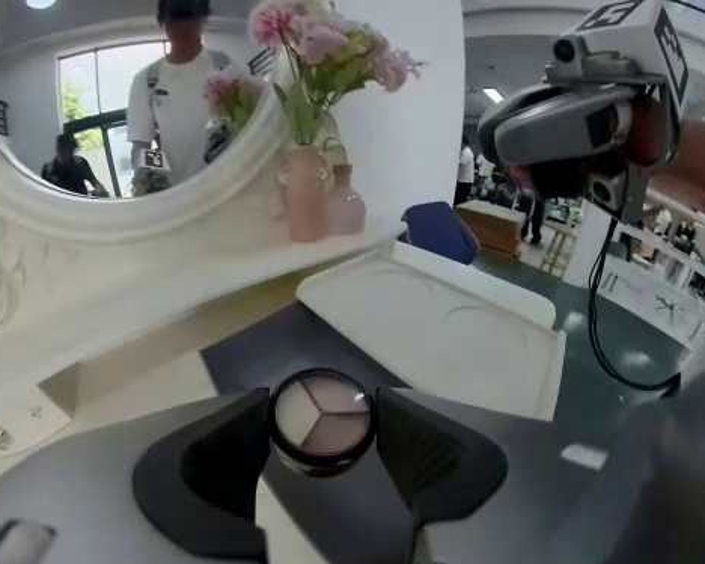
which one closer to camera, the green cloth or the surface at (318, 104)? I'd need a view that shows the green cloth, and this one doesn't.
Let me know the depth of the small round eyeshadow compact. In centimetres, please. 8.2 centimetres.
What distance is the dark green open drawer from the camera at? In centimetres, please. The camera can't see the dark green open drawer from here.
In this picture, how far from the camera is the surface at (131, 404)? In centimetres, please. 15.9 centimetres.
